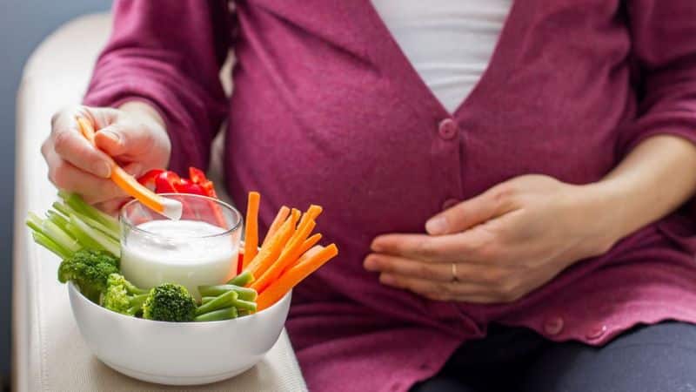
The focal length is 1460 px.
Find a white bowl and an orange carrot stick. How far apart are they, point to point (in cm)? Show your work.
White bowl: pixel (177, 342), depth: about 98.3 cm
Orange carrot stick: pixel (133, 183), depth: about 104.1 cm
Offset across the image: about 11.5 cm
Depth offset = 104.1 - 98.3 = 5.8 cm
Total distance = sqrt(offset across the image^2 + depth offset^2) = sqrt(11.5^2 + 5.8^2) = 12.9 cm
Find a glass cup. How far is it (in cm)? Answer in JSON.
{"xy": [180, 243], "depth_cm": 100.9}
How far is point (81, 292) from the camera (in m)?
1.02
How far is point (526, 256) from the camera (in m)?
1.23
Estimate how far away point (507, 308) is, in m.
1.27
